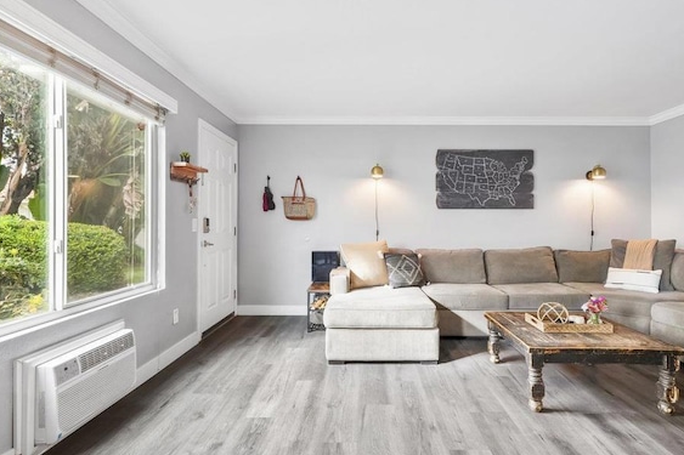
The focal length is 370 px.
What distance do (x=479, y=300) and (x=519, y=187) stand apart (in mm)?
1740

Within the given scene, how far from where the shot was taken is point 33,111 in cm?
201

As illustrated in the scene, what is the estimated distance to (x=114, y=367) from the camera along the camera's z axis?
87.4 inches

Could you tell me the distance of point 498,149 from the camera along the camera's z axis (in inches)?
179

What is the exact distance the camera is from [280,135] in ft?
15.3

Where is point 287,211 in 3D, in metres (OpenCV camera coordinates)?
(-0.66, -0.19, 4.56)

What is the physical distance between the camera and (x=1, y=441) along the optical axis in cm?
172

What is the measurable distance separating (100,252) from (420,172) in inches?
135

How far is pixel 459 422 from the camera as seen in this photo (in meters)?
2.14

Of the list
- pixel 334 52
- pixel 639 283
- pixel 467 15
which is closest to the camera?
pixel 467 15

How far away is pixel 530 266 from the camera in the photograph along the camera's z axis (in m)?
4.14

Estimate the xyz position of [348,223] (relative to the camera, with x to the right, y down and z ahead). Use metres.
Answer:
(0.08, -0.04, 4.62)

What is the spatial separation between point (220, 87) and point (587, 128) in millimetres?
4329

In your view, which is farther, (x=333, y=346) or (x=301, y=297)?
(x=301, y=297)

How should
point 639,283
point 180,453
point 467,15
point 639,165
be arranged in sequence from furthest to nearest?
point 639,165 → point 639,283 → point 467,15 → point 180,453

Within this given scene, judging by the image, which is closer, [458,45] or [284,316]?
[458,45]

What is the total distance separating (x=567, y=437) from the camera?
198cm

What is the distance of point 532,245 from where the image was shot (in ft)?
14.9

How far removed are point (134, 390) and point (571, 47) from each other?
13.2 feet

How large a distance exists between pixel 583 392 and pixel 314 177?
343 cm

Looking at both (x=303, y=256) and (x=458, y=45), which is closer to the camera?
(x=458, y=45)

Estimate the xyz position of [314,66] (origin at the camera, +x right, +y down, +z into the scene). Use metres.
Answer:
(-0.23, -1.34, 3.10)

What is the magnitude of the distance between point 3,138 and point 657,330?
4.72m
